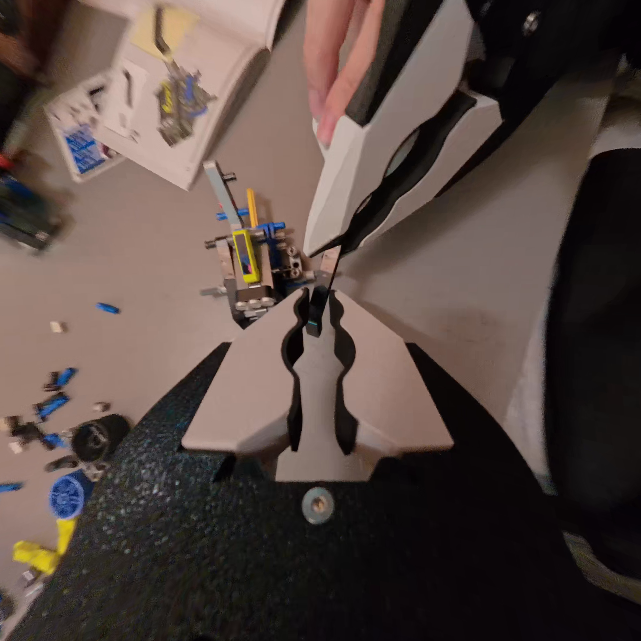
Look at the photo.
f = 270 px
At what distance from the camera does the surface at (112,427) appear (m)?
Estimated at 0.20 meters.
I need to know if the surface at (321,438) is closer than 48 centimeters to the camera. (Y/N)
Y
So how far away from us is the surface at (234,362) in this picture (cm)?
Around 9 centimeters.
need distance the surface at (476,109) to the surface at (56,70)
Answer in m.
That's roughly 0.36 meters.
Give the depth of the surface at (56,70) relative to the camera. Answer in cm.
Estimated at 24 centimeters.
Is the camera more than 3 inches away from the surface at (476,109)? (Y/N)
Y
